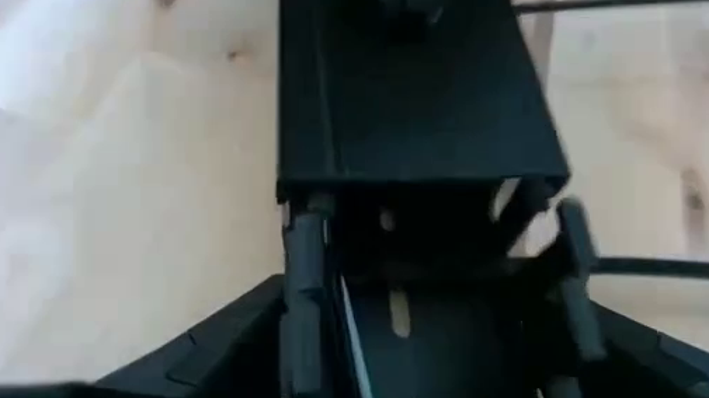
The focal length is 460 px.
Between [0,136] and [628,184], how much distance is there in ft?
0.601

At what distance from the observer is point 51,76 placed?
0.140 metres

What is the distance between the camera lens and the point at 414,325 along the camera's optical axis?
0.306ft

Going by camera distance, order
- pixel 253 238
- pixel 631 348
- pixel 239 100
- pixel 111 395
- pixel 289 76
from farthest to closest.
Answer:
pixel 239 100
pixel 253 238
pixel 289 76
pixel 631 348
pixel 111 395

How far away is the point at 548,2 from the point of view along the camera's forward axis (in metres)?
0.179

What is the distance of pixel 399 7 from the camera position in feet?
0.306

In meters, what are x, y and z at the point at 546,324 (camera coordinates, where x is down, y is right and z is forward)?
(0.025, 0.038, 0.086)

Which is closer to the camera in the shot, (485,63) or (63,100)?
(485,63)

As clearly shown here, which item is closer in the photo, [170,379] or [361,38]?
[170,379]

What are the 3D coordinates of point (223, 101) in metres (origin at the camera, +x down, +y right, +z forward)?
(-0.030, -0.040, 0.142)

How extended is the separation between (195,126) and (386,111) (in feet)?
0.243

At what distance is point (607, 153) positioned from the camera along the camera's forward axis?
5.64 inches

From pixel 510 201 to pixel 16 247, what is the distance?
117 millimetres

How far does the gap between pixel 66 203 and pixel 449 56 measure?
103mm

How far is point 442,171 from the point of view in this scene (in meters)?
0.079

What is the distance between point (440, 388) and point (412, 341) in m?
0.011

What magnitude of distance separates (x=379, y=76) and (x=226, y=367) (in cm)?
5.8

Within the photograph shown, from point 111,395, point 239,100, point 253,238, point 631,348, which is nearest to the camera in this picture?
point 111,395

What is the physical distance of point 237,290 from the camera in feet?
0.368

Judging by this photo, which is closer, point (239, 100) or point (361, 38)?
point (361, 38)

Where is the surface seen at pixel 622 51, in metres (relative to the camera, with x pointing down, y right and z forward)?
(-0.056, 0.101, 0.169)

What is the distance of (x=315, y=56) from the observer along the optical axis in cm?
9.2

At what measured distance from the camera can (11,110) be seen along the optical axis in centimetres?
13.3
